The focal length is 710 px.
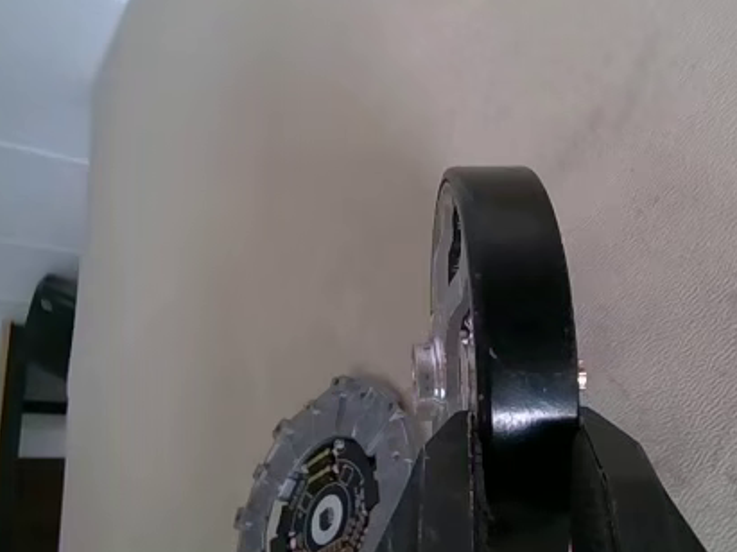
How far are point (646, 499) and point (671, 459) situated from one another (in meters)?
0.073

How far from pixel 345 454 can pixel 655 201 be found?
12.6 centimetres

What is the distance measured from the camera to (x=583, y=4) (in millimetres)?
191

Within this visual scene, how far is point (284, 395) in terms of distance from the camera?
0.986 ft

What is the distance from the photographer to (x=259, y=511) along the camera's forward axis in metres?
0.259

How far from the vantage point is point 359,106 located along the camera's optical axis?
0.288 metres

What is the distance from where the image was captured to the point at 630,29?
6.85 inches

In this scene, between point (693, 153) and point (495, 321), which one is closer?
point (495, 321)

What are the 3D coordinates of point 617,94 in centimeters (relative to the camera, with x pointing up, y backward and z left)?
(4.5, -17.2, -6.1)

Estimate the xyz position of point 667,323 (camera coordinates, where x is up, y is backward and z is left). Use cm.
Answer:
(-1.0, -14.4, -6.3)

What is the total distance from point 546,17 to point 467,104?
3.6cm

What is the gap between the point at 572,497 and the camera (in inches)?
3.17

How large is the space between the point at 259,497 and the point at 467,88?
0.163m

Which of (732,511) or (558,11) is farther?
(558,11)

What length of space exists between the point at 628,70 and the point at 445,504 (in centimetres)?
13.4

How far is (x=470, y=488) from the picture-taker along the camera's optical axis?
0.077m

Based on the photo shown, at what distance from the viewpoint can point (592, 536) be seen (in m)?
0.073

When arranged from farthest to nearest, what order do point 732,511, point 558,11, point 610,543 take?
1. point 558,11
2. point 732,511
3. point 610,543

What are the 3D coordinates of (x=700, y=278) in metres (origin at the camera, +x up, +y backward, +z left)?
(0.000, -0.140, -0.068)

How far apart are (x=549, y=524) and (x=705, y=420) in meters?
0.063

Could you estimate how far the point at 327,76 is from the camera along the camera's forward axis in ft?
1.042

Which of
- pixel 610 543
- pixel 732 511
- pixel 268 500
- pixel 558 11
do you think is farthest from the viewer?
pixel 268 500

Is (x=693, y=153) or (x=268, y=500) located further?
(x=268, y=500)
